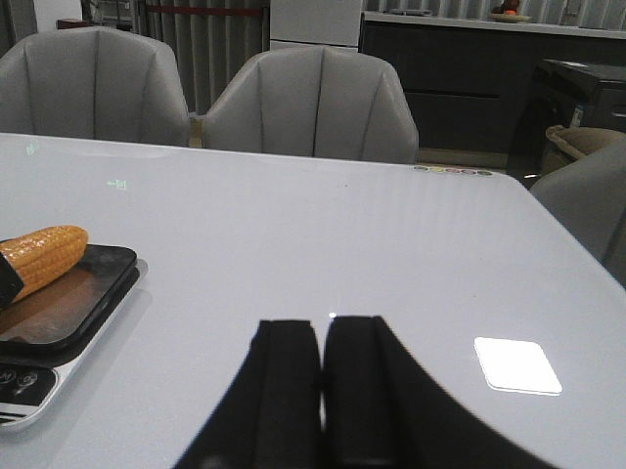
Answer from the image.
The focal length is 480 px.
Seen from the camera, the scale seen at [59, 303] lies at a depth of 370 millimetres.
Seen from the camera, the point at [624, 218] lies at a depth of 738 millimetres.
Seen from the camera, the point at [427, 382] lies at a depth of 84 millimetres.
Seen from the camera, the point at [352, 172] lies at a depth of 813 millimetres.
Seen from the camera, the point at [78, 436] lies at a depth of 308 millimetres.
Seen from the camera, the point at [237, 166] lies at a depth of 802 millimetres.
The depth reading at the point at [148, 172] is 752 millimetres.
